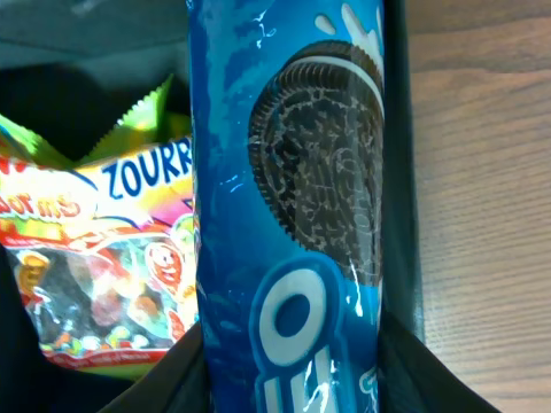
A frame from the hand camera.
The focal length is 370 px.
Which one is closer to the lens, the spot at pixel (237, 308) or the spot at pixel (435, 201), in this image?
I'd say the spot at pixel (237, 308).
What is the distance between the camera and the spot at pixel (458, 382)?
It's 2.3 in away.
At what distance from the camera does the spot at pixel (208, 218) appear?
Depth: 2.7 in.
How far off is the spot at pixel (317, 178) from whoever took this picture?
I'd say 2.6 in.
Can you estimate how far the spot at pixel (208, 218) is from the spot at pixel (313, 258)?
Roughly 0.8 in in a straight line.
